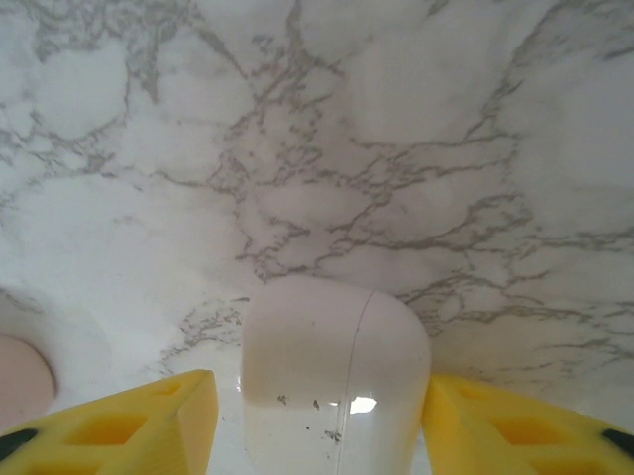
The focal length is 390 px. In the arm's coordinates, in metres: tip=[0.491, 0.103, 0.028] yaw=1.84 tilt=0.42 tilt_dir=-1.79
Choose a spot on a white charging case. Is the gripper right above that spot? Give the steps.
White charging case: pixel (338, 366)
Going straight down, the gripper lands at: (322, 384)
Offset right in the image ~ 0.006 m
Offset up in the image ~ 0.012 m
Image right, in the arm's axes = (cos(yaw), sin(yaw)) = (cos(1.84), sin(1.84)) = (-0.266, 0.964)
Image up, in the arm's axes = (-sin(yaw), cos(yaw)) = (-0.964, -0.266)
Move = offset right * image right + offset up * image up = 0.006 * (-0.266, 0.964) + 0.012 * (-0.964, -0.266) = (-0.013, 0.003) m
New position = tip + move = (0.491, 0.103) + (-0.013, 0.003) = (0.478, 0.106) m
Distance to move = sqrt((-0.013)**2 + 0.003**2) = 0.013 m
Lined up (within 0.02 m)? 0.013 < 0.02, so yes
